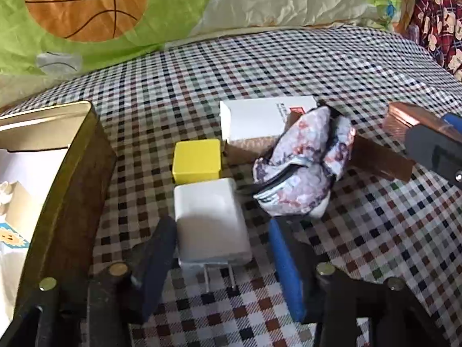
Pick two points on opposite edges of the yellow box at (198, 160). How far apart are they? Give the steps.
Real size: about 3.1 cm
Edge pixels: (172, 163), (222, 158)
Size in the image = sqrt((222 - 172)^2 + (163 - 158)^2) = 50 px
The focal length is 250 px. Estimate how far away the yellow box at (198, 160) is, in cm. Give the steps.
Distance from the camera = focal length * real size / size in the image = 250 * 3.1 / 50 = 15.5 cm
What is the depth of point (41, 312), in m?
0.05
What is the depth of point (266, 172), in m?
0.12
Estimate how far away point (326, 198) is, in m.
0.11
